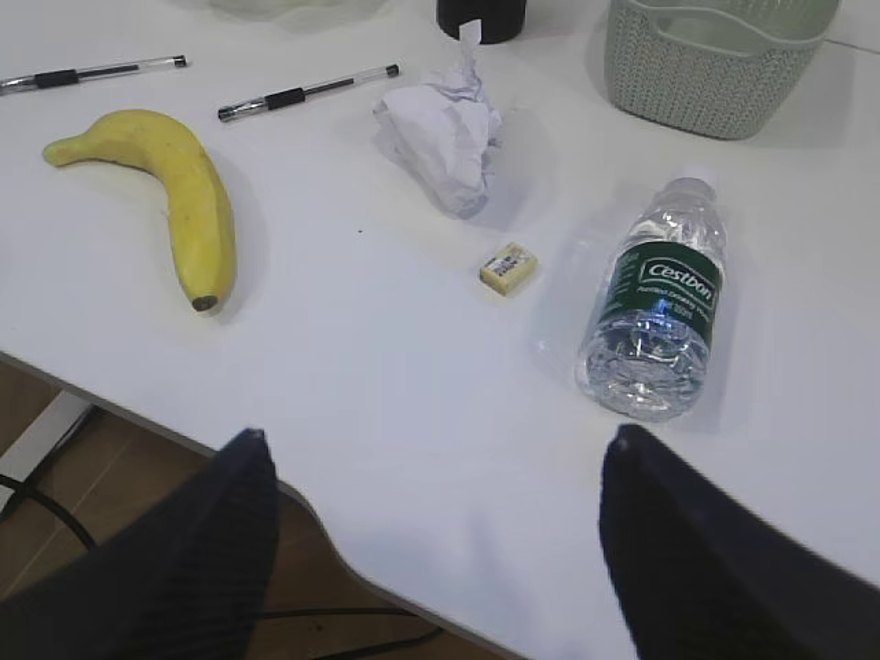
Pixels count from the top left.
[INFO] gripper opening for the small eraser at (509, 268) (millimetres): 24
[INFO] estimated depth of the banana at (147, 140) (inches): 17.6
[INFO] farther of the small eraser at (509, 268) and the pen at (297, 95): pen
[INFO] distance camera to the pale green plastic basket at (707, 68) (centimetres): 47.3
